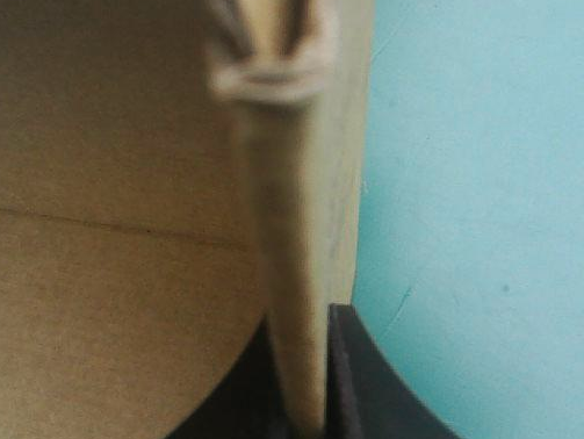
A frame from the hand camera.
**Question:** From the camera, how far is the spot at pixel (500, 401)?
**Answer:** It's roughly 215 mm from the lens.

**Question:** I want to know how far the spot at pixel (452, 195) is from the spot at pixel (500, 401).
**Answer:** I'd say 79 mm.

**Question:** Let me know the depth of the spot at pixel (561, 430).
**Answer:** Close to 209 mm.

